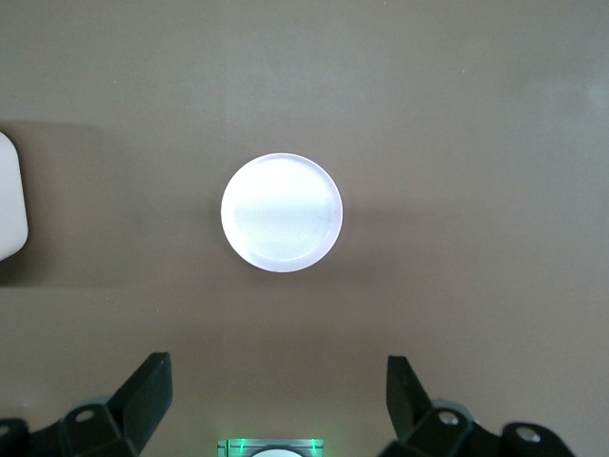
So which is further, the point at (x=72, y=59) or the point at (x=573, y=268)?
point at (x=573, y=268)
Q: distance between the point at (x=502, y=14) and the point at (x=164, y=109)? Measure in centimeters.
50.8
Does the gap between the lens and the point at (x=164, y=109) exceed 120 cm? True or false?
false
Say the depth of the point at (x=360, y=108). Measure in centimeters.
54.6
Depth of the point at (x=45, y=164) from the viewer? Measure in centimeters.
55.0
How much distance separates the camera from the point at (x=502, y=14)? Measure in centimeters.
52.2
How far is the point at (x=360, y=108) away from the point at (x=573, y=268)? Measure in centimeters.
45.3
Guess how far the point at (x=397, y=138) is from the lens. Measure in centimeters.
55.8
